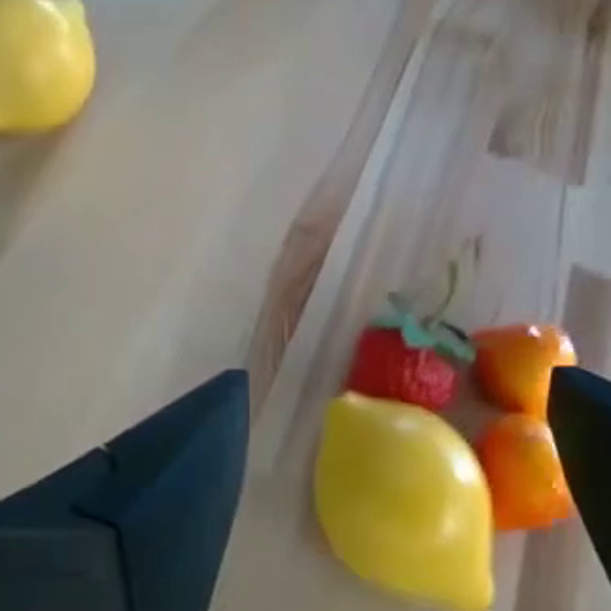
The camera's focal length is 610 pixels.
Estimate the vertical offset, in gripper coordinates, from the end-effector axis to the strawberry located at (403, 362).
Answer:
It's 1.0 in down in the gripper's frame.
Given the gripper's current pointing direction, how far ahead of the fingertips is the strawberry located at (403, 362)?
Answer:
2.3 in or so.
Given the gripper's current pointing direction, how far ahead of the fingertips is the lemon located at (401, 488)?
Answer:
1.0 in or so.
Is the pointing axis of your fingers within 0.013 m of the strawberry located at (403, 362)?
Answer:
No
